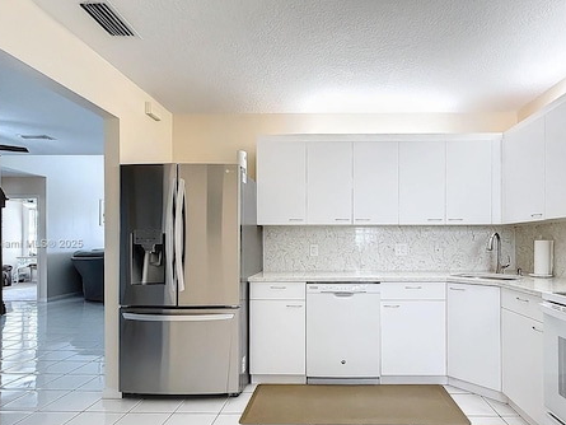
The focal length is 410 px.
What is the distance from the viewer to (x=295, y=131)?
4.13m

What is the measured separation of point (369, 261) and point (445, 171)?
1.12 m

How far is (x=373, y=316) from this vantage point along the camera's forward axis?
3264 mm

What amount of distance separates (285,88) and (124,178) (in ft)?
4.86

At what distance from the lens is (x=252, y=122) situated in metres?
4.25

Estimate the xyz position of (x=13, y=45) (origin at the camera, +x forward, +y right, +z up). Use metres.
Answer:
(2.30, -1.35, 0.84)

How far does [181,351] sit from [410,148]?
8.50 feet

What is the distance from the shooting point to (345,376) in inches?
128

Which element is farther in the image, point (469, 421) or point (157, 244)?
point (157, 244)

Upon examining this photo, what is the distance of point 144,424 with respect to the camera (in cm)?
270

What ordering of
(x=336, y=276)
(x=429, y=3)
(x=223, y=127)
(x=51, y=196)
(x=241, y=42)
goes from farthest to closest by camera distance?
(x=51, y=196)
(x=223, y=127)
(x=336, y=276)
(x=241, y=42)
(x=429, y=3)

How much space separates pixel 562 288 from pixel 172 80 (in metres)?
3.23

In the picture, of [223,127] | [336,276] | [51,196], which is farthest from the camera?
[51,196]

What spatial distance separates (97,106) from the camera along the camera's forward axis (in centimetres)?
304

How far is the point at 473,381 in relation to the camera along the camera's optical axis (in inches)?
116

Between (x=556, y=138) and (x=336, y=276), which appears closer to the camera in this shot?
(x=556, y=138)

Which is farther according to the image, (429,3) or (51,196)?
(51,196)

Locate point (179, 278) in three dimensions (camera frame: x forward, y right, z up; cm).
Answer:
(311, -76, -50)

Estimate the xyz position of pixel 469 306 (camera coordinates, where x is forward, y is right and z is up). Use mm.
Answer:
(3006, 1474, -735)

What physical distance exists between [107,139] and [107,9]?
111 centimetres

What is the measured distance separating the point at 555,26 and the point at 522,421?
8.23 ft

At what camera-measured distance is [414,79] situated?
322 centimetres

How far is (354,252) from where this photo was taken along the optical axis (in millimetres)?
3980
